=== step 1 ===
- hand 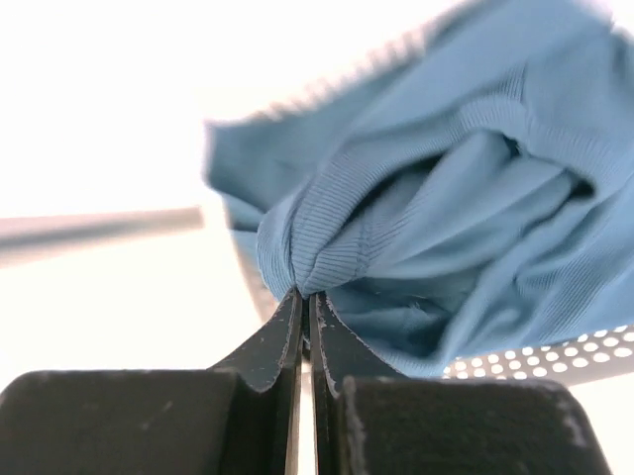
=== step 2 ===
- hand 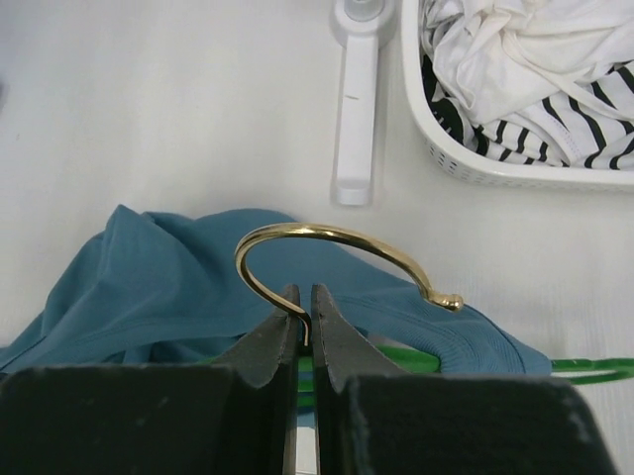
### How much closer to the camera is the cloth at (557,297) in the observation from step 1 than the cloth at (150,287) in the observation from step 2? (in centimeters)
7.3 cm

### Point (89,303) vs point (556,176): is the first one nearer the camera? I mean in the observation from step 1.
No

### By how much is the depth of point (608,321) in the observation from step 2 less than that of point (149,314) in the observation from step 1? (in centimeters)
10.1 cm

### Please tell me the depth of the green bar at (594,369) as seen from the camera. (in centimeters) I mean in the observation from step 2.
27.8 cm

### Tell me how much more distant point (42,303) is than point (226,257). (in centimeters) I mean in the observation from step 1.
6.7 cm

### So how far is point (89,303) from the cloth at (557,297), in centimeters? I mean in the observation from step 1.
44.0 cm

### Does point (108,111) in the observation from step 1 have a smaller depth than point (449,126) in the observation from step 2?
No

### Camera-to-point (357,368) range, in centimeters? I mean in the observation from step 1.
7.6 cm

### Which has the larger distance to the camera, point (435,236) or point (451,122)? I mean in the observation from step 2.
Point (435,236)

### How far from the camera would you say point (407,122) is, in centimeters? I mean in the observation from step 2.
35.2 cm

